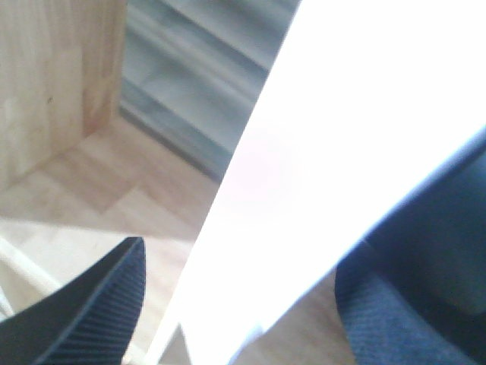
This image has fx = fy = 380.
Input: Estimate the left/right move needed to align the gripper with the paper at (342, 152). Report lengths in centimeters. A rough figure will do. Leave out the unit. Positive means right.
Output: 2
